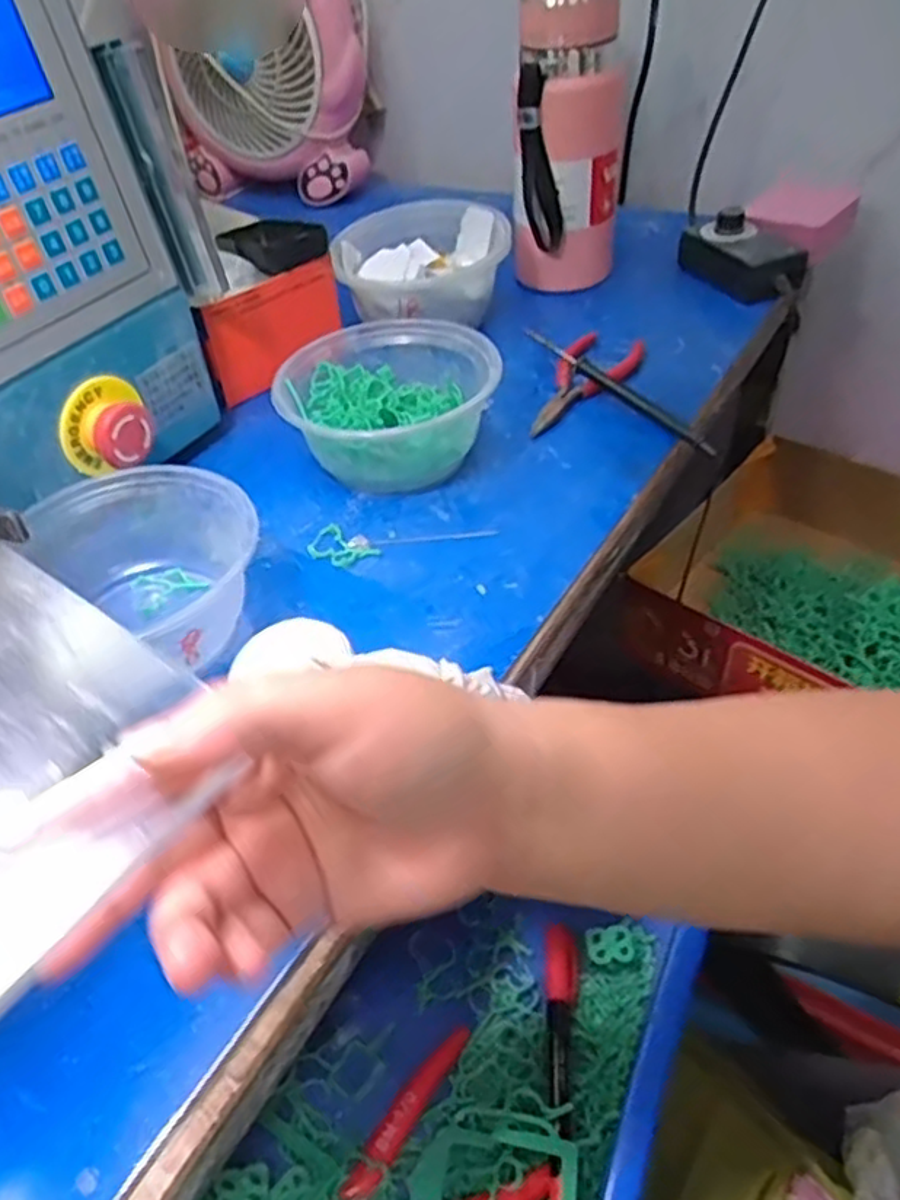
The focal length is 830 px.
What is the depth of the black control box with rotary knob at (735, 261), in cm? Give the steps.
Edge pixels: (689, 226), (798, 289)
Actual size across the view ~ 9.8 cm
Size in pixels = sqrt((798 - 689)**2 + (289 - 226)**2) = 126 px
Distance from the camera = focal length * actual size / size in pixels = 830 * 9.8 / 126 = 64.6 cm
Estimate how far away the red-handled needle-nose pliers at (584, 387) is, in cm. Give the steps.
Edge pixels: (531, 425), (646, 351)
Actual size across the view ~ 9.3 cm
Size in pixels = sqrt((646 - 531)**2 + (425 - 351)**2) = 137 px
Distance from the camera = focal length * actual size / size in pixels = 830 * 9.3 / 137 = 56.3 cm
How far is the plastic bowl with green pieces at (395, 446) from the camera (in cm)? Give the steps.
Edge pixels: (271, 386), (498, 386)
Actual size across the view ~ 14.3 cm
Size in pixels = 498 - 271 = 227 px
Distance from the camera = focal length * actual size / size in pixels = 830 * 14.3 / 227 = 52.3 cm
